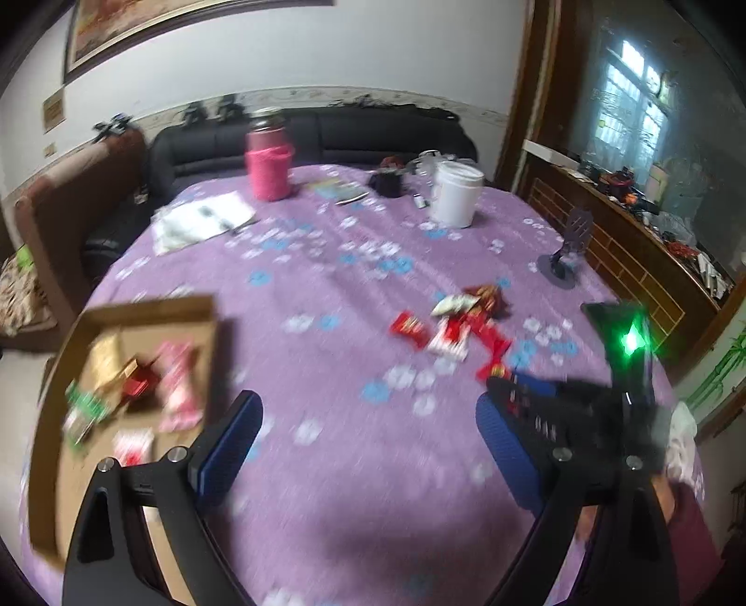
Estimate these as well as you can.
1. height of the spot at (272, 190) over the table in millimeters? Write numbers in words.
Nineteen millimetres.
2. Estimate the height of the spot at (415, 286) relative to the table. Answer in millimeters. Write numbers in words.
Zero millimetres.
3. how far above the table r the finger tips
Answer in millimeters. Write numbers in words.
One hundred seven millimetres.
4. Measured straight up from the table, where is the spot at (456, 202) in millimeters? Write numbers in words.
Forty-seven millimetres.
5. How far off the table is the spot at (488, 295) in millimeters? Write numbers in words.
Twenty-six millimetres.
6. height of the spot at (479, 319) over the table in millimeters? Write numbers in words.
Fifteen millimetres.
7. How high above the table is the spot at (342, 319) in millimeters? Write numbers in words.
Zero millimetres.
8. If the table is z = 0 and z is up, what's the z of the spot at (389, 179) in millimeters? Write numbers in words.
Thirty-three millimetres.
